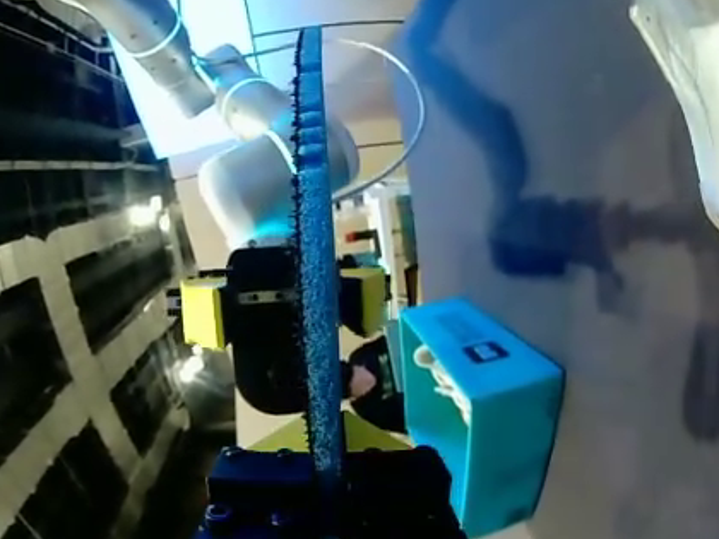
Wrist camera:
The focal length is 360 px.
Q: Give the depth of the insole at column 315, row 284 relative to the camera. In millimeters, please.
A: The distance from the camera to the insole at column 315, row 284 is 74 millimeters.
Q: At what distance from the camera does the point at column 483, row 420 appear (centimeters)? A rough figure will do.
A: The point at column 483, row 420 appears at a camera distance of 39 centimeters.
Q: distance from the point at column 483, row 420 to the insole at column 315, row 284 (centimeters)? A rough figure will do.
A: A string stretched from the point at column 483, row 420 to the insole at column 315, row 284 would measure 39 centimeters.
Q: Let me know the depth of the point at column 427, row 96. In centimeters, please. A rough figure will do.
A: The estimated depth of the point at column 427, row 96 from the camera is 72 centimeters.
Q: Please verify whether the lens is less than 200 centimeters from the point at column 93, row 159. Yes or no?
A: No.
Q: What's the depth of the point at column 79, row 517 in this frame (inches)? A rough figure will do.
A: Seen from the camera, the point at column 79, row 517 lies at a depth of 94 inches.
